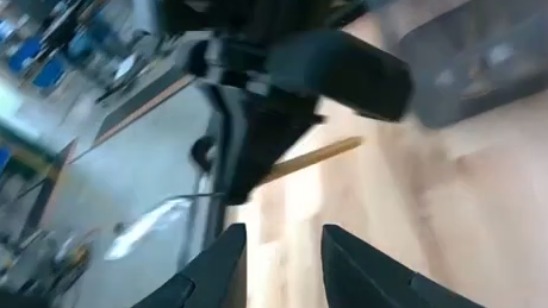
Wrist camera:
The spot at (33, 108) appears at a camera distance of 467 cm.
The spot at (186, 114) appears at a camera distance of 303 cm.
The spot at (49, 5) appears at a camera distance of 394 cm.
The spot at (76, 192) appears at a camera distance of 342 cm.
The spot at (361, 188) appears at a camera distance of 40 cm.
